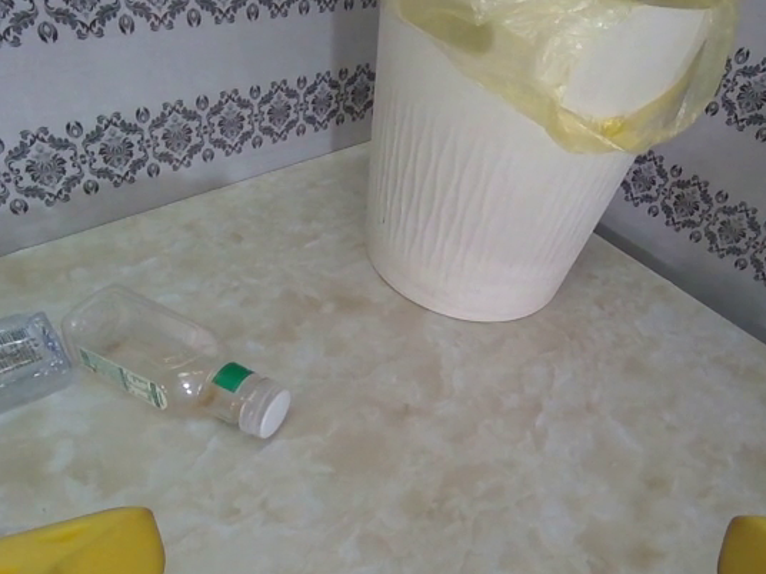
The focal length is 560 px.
Is there more horizontal room between the yellowish bag located at (582, 114) and the right edge of the photo than between it and the left edge?
Answer: No.
Which way, right or left, should the white cap located at (266, 413) be pushed, as seen from the camera, to bring it to the middle of the picture?
Answer: Right.
